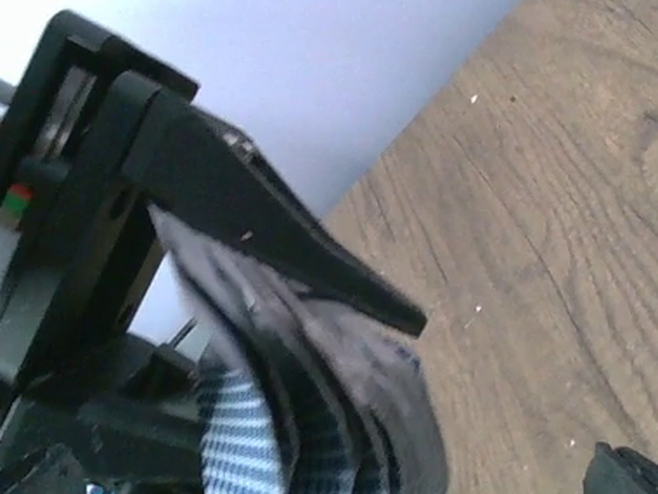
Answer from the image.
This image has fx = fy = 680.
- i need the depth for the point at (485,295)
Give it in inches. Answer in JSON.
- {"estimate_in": 17}
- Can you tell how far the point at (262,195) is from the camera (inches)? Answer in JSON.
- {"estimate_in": 6}
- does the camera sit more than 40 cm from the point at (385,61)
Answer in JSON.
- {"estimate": true}
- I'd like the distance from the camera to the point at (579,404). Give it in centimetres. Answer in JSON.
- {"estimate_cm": 34}
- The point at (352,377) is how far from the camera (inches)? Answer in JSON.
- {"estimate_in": 4}
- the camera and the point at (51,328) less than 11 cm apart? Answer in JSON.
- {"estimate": false}
